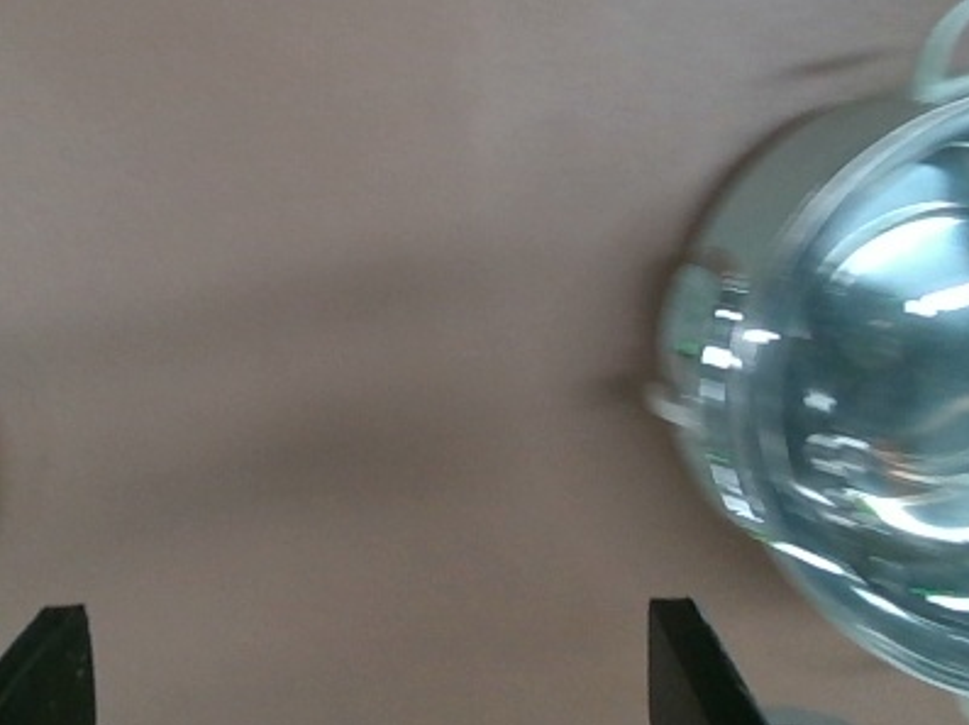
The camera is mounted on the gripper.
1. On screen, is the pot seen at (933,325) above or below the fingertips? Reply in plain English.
The pot seen at (933,325) appears above the fingertips in the image.
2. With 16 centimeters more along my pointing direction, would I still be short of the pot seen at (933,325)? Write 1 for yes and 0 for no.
1
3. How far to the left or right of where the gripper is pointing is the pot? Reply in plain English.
Maybe 24.6 centimeters to the right.
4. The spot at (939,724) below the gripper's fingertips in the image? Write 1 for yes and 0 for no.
1.
